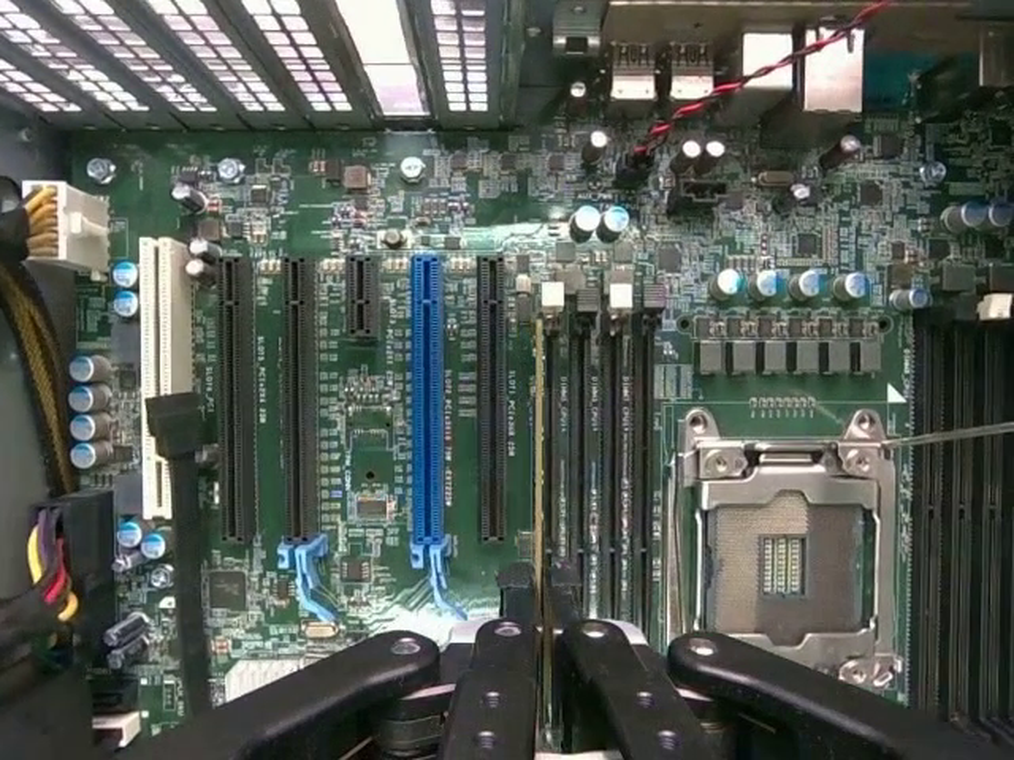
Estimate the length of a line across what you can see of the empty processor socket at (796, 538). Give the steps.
Physical size ≈ 7.0 cm
Edge pixels: (688, 543), (895, 535)
Size in pixels = √((895 - 688)² + (543 - 535)²) = 207 px
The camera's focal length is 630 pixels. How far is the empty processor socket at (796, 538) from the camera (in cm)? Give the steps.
Distance from the camera = focal length · physical size / size in pixels = 630 · 7.0 / 207 = 21.3 cm
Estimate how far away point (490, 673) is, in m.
0.092
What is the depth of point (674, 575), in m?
0.205
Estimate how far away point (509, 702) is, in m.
0.083
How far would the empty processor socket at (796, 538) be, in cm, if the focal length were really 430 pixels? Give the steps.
Distance from the camera = focal length · physical size / size in pixels = 430 · 7.0 / 207 = 14.5 cm
